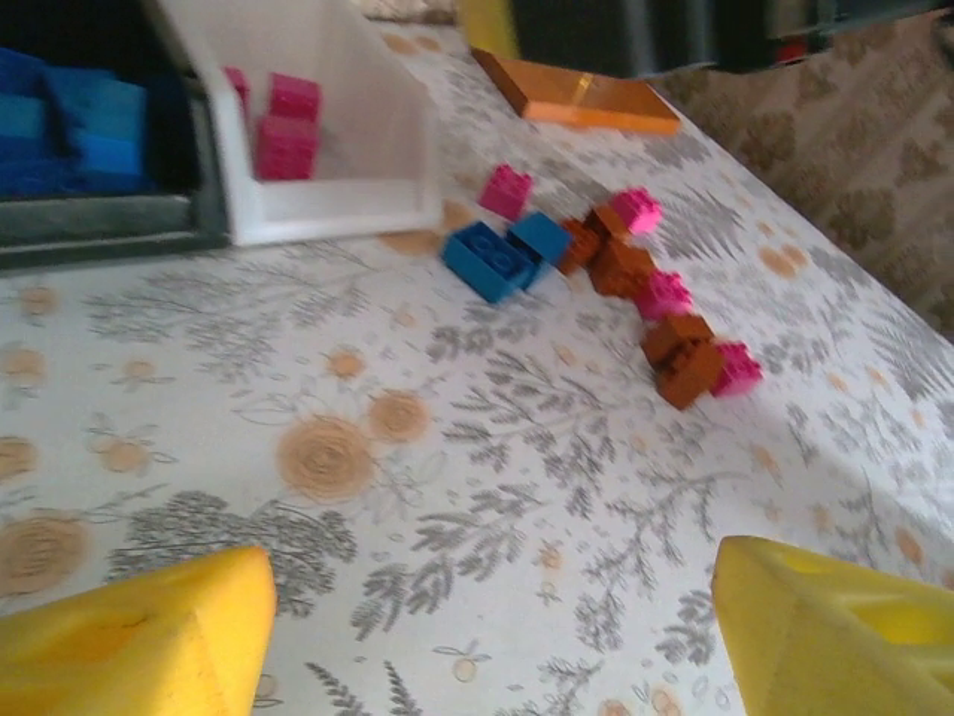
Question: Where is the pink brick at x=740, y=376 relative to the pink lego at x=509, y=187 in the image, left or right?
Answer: right

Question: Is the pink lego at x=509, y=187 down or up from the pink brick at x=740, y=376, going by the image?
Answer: up

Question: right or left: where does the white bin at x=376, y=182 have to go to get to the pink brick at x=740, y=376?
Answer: right

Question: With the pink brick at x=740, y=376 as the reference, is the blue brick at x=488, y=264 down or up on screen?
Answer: up

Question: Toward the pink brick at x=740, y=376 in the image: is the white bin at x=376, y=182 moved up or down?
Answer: down

